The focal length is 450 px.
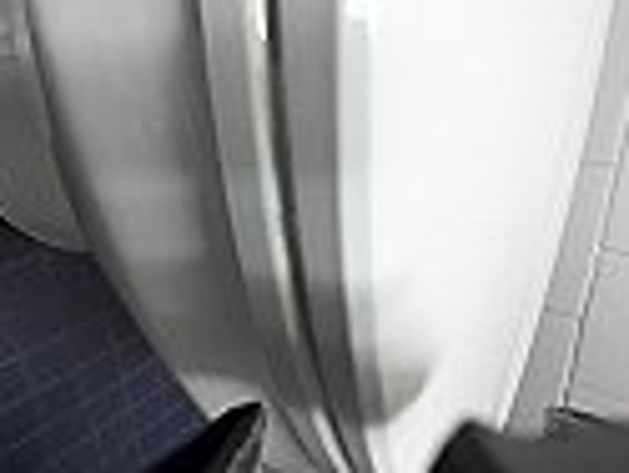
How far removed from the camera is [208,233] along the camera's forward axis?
0.430ft

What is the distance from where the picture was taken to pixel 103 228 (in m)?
0.145

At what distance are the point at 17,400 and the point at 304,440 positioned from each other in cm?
48.1

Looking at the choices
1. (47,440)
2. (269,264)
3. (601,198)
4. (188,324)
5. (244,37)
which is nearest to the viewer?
(244,37)

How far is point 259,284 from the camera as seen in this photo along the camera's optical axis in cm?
12.7

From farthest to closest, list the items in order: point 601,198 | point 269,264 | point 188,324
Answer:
point 601,198, point 188,324, point 269,264

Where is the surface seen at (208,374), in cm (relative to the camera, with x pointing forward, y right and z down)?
(16.8, -4.0, 5.2)

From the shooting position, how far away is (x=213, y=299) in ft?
0.475

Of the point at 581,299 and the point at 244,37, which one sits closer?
the point at 244,37

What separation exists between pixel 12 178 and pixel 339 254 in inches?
15.06

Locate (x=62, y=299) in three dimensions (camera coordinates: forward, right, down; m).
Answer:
(0.525, -0.294, 0.074)

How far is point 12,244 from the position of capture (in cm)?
47.2

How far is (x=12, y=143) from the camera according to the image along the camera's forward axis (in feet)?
1.183

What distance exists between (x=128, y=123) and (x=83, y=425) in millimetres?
578

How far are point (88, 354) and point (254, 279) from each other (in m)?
0.525

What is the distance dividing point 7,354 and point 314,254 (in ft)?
1.687

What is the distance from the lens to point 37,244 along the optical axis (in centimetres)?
49.1

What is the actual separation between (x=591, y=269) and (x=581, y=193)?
0.080 meters

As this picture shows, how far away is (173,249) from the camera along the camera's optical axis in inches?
5.45

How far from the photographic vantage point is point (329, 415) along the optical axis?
0.152 meters

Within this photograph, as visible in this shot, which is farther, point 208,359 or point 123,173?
point 208,359

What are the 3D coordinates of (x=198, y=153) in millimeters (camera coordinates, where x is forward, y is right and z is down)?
(118, -30, -22)

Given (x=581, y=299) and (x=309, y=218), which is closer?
(x=309, y=218)
